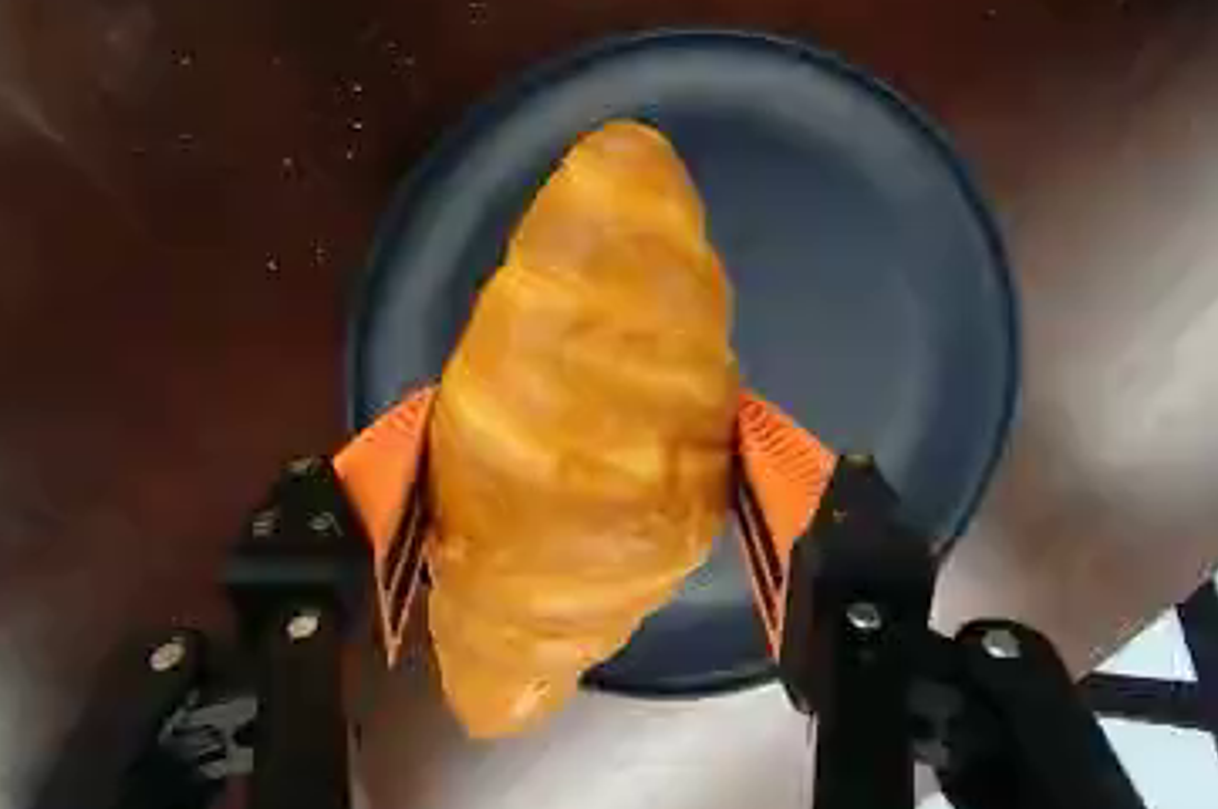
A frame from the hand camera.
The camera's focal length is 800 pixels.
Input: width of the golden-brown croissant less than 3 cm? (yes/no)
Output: No.
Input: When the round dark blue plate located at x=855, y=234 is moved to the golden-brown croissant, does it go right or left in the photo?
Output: Left.
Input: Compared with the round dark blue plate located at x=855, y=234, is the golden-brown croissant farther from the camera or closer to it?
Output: Closer.
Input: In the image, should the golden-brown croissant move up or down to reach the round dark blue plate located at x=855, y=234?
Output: Up.
